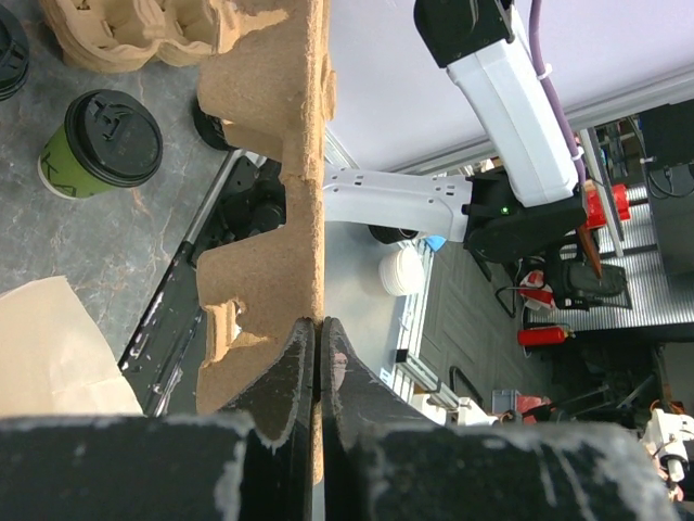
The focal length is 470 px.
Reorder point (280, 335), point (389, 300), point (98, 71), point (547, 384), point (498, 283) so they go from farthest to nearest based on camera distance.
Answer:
point (547, 384), point (498, 283), point (389, 300), point (98, 71), point (280, 335)

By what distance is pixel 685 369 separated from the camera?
3922mm

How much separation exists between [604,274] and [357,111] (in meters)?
3.629

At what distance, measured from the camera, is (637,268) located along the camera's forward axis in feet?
13.037

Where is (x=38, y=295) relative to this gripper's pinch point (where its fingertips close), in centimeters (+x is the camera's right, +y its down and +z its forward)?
(-12.8, -0.3, 5.1)

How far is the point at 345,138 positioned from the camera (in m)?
0.904

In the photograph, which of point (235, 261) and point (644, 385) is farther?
point (644, 385)

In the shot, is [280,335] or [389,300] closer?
[280,335]

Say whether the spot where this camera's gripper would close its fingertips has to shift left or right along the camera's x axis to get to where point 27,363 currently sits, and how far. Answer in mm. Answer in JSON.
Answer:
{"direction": "left", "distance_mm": 134}

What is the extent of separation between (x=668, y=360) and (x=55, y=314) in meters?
4.787

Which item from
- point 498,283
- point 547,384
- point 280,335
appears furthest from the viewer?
point 547,384

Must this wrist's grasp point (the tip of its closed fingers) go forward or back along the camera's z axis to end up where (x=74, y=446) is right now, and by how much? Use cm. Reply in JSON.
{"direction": "back", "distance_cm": 11.8}

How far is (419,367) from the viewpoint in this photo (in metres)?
0.963

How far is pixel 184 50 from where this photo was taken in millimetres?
551

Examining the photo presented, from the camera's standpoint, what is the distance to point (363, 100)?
2.703ft

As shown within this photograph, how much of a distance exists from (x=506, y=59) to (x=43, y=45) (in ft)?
1.546

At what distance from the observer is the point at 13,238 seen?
43.0 cm

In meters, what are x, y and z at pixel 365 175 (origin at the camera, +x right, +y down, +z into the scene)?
(0.022, -0.101, 0.557)

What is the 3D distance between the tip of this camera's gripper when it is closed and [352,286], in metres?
0.722

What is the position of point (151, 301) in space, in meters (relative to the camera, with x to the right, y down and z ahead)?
(-0.230, 0.048, 0.538)

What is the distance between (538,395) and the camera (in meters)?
4.336

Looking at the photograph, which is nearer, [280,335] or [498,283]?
[280,335]

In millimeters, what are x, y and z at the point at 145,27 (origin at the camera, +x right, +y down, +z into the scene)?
(-228, -263, 516)

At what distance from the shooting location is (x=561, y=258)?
154.76 inches

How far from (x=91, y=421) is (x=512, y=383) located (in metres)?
4.166

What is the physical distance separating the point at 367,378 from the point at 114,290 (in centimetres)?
48.7

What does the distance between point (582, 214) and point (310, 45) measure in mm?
394
